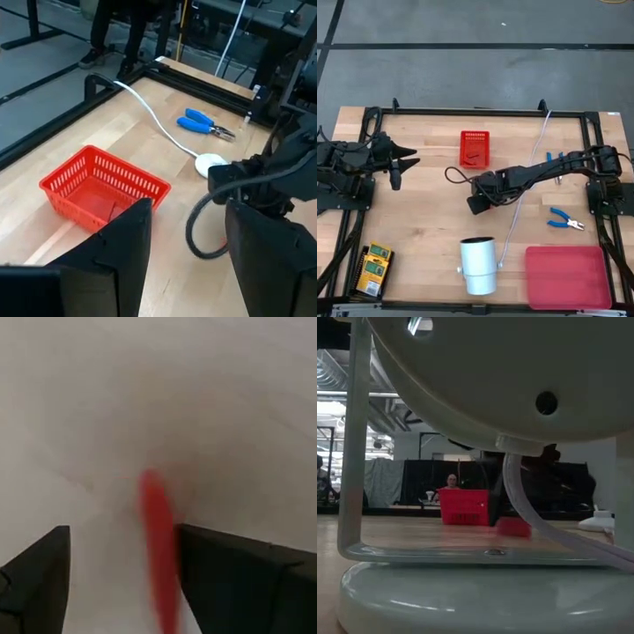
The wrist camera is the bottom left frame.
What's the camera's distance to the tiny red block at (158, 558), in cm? The depth is 11.0 cm.
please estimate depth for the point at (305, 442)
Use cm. Roughly 9.8 cm.
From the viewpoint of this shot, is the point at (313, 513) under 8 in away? Yes
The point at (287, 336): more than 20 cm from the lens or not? No
